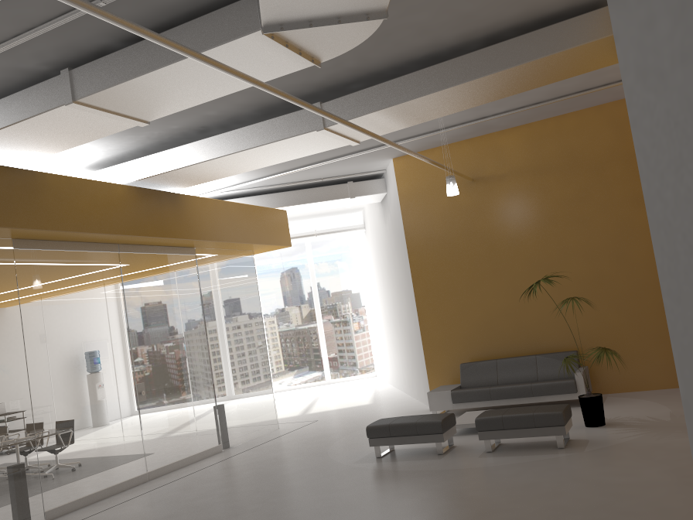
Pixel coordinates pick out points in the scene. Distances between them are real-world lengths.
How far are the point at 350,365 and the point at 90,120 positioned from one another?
1414 centimetres

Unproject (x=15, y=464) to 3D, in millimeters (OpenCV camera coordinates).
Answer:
(-3658, 2264, 7485)

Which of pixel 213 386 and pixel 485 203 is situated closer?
pixel 213 386

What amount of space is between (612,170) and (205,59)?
7.79m

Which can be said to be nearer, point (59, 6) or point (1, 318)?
point (59, 6)

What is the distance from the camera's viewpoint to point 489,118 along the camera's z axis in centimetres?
1053

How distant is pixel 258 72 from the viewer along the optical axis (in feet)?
20.6

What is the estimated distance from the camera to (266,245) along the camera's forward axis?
482 inches

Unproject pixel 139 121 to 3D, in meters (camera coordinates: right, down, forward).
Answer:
(-2.13, -1.43, 7.05)

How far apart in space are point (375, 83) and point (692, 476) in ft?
17.4

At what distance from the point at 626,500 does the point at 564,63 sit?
440cm

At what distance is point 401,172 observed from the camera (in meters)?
12.3

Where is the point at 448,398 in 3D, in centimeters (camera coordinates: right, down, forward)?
(162, 219, 1081)

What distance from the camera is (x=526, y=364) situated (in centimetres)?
1093

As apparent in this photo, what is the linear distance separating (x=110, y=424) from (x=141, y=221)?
271 cm

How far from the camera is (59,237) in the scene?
8.35m

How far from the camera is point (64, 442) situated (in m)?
8.13

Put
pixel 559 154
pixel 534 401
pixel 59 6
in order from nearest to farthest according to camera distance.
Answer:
1. pixel 59 6
2. pixel 534 401
3. pixel 559 154

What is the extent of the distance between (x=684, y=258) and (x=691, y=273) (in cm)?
10

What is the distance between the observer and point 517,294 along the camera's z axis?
11412mm

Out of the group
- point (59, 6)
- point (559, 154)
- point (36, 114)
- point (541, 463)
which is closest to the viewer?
point (59, 6)

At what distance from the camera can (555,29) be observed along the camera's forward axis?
22.8 feet

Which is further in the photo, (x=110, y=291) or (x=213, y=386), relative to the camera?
(x=213, y=386)
